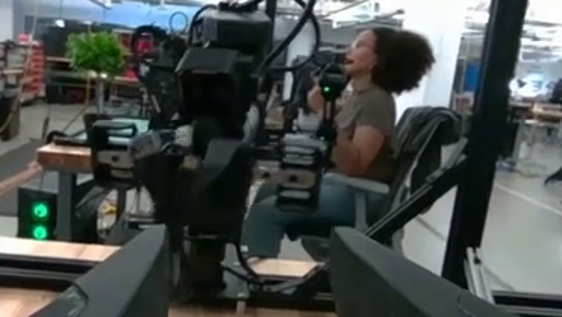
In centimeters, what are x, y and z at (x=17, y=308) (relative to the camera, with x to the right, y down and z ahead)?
(-34.1, 19.5, 59.2)

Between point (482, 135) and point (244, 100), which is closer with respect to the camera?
point (244, 100)

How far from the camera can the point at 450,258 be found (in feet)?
2.368

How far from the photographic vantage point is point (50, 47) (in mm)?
5060

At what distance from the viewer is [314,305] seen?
2.298ft

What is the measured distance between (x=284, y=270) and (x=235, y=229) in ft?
0.431

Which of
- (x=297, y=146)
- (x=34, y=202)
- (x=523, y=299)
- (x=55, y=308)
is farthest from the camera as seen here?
(x=34, y=202)

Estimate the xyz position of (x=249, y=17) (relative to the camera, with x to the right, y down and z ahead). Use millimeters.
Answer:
(-28, -117, 410)

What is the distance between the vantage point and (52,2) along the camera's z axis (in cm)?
495.2

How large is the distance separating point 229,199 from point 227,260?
0.326 metres

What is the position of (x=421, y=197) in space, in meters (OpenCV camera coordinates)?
(0.189, 0.054, 0.700)

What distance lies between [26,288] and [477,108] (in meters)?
0.662

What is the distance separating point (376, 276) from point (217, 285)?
630mm

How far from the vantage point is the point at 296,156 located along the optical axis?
15.32 inches

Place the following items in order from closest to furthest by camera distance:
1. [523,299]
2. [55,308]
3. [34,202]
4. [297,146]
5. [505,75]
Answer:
[55,308]
[297,146]
[505,75]
[523,299]
[34,202]

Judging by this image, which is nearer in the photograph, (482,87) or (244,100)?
(244,100)

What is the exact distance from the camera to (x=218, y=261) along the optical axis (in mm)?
684

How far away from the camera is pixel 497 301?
2.527ft

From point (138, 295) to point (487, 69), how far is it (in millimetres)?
683

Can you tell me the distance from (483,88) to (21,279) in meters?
0.682

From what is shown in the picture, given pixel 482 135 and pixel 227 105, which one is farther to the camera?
pixel 482 135

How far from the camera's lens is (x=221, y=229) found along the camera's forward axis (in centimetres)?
67.2

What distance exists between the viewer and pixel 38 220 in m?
2.274
